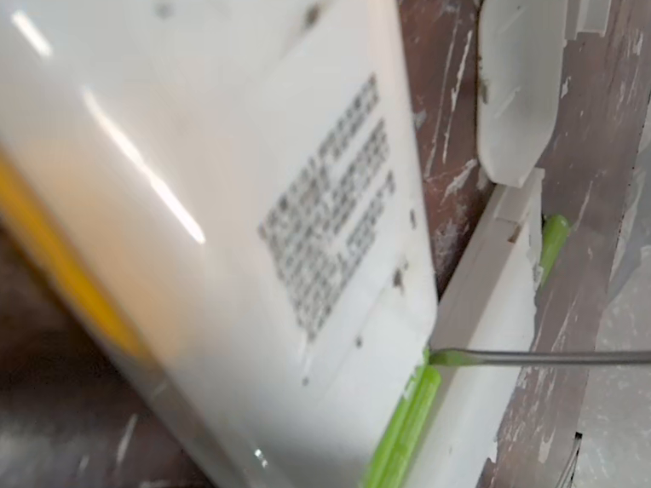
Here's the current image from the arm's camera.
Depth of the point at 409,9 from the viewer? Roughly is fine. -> The camera is 4 in from the point at 409,9.
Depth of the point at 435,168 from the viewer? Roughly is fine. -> The camera is 6 in from the point at 435,168.
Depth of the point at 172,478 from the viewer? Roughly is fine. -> The camera is 3 in from the point at 172,478.
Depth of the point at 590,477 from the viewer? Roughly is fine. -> The camera is 27 in from the point at 590,477.
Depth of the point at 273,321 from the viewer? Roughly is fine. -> The camera is 3 in from the point at 273,321.
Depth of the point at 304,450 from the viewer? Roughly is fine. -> The camera is 3 in from the point at 304,450.
